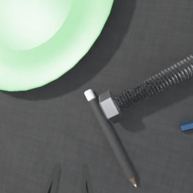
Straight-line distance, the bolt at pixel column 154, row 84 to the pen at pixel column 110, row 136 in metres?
About 0.075m.

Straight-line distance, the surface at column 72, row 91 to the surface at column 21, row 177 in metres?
About 0.145m.

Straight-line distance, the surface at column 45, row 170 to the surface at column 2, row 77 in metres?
About 0.137m.

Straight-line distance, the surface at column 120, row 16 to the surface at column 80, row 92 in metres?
About 0.101m.

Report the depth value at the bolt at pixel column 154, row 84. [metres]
About 0.176m.

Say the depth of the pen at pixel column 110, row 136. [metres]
About 0.200m.

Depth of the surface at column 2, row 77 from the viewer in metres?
About 0.226m.

